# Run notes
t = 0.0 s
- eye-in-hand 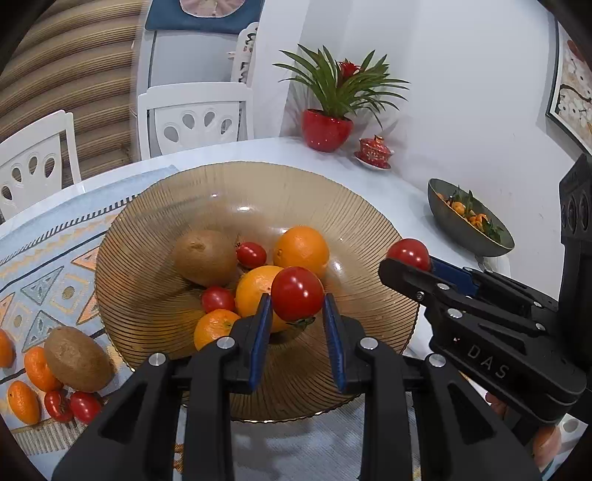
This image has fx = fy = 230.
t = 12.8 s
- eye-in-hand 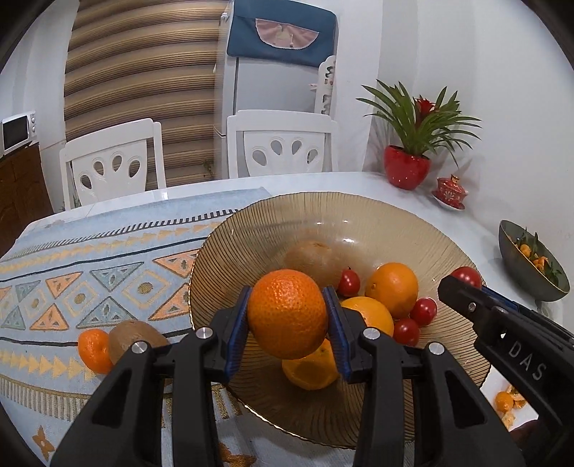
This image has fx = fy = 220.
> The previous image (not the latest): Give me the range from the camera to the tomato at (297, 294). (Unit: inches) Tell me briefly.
About 4.2 inches from the camera.
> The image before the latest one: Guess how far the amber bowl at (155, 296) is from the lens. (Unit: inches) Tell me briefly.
Roughly 6.8 inches.
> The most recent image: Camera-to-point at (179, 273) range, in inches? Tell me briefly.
Roughly 9.1 inches from the viewpoint.
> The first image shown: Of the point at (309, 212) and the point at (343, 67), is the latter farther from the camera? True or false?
true
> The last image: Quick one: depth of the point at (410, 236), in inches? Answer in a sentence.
The depth is 9.6 inches.
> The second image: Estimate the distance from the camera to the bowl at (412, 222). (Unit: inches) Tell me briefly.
Depth: 9.7 inches.
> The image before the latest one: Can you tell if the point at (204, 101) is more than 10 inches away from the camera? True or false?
true
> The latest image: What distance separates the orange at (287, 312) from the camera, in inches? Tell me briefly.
Roughly 3.5 inches.
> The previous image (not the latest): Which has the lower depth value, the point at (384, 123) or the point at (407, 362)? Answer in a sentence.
The point at (407, 362) is closest.
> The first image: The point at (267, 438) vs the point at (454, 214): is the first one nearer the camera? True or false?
true
